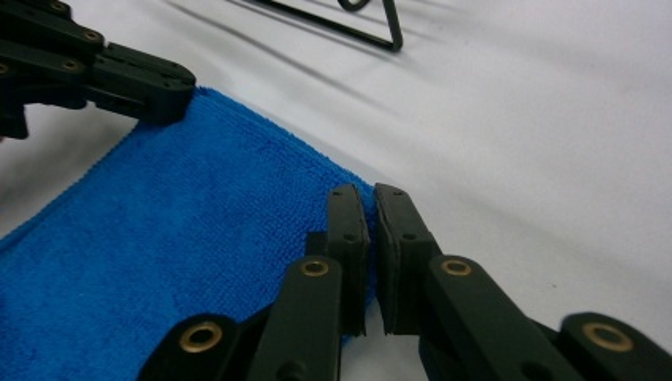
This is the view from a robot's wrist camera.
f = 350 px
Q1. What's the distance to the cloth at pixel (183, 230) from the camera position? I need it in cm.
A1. 12.9 centimeters

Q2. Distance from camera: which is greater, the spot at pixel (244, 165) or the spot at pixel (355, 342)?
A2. the spot at pixel (244, 165)

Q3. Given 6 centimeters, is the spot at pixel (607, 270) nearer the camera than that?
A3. no

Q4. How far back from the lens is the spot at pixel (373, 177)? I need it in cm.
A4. 13.0 centimeters

